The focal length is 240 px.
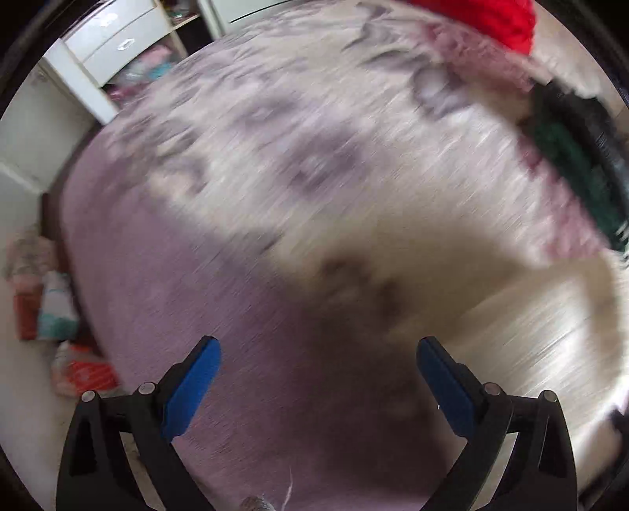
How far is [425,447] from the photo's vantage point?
0.477ft

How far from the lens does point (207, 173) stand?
23.2cm

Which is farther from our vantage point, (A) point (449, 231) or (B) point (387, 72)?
(B) point (387, 72)

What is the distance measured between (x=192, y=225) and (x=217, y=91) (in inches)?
9.11

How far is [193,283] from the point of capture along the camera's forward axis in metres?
0.202

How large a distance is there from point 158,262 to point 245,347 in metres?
0.129

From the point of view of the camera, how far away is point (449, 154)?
0.686 ft

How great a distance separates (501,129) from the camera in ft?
0.712

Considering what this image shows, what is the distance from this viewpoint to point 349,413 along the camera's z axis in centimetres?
16.2

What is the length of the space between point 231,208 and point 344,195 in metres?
0.105

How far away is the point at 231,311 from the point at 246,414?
0.087 metres

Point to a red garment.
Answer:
[499, 19]

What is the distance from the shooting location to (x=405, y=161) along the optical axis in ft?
0.688

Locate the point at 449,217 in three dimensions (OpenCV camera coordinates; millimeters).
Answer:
(118, -43, 190)

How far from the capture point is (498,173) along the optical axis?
0.655 ft

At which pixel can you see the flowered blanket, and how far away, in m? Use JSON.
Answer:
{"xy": [314, 137], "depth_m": 0.229}

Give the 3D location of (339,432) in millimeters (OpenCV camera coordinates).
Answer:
(18, 129, 158)
